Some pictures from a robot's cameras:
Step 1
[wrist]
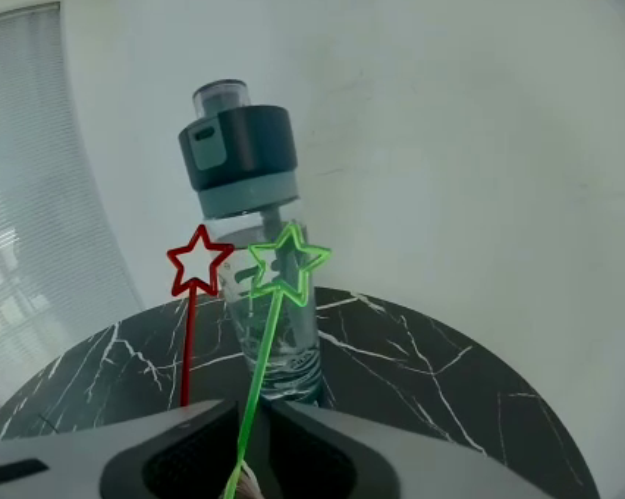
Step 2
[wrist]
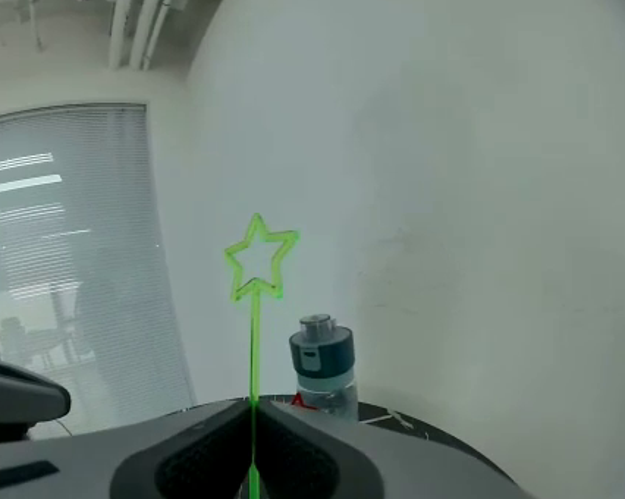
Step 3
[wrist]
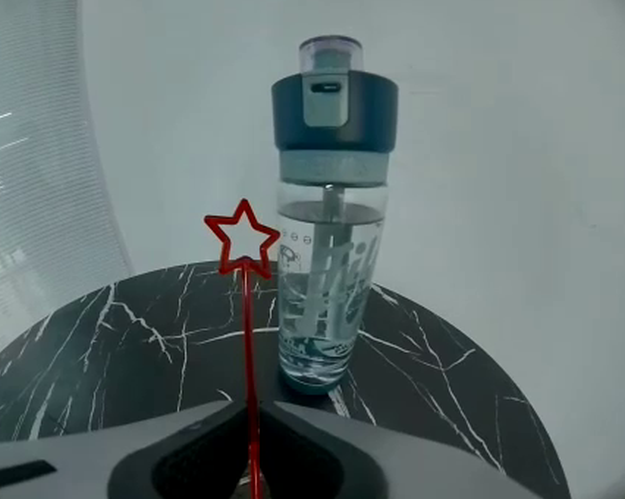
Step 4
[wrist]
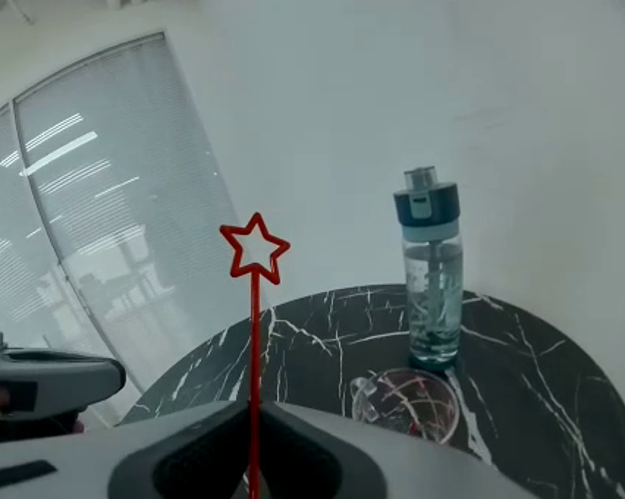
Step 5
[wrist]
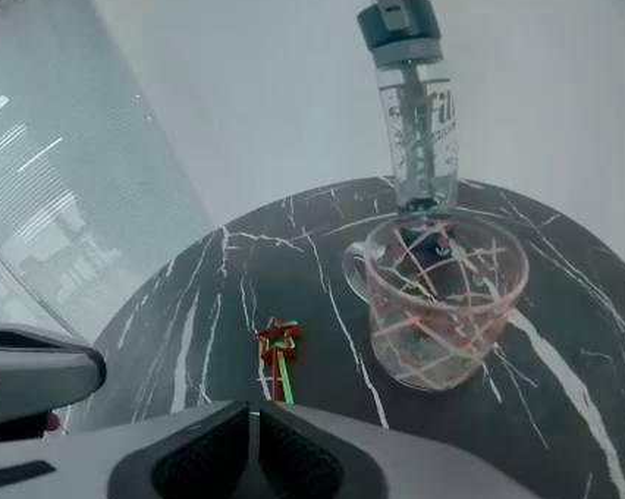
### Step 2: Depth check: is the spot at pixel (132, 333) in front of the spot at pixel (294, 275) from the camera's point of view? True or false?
False

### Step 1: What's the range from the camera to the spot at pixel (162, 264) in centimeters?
Approx. 80.8 centimetres

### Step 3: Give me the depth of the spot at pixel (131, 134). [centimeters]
Approx. 65.5 centimetres

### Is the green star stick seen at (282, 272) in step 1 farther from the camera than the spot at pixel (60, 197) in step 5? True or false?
False

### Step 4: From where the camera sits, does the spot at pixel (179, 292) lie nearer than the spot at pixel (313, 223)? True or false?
False

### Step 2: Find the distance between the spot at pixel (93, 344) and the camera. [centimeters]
Approx. 71.4 centimetres

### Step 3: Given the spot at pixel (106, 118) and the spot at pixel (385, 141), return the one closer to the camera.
The spot at pixel (385, 141)

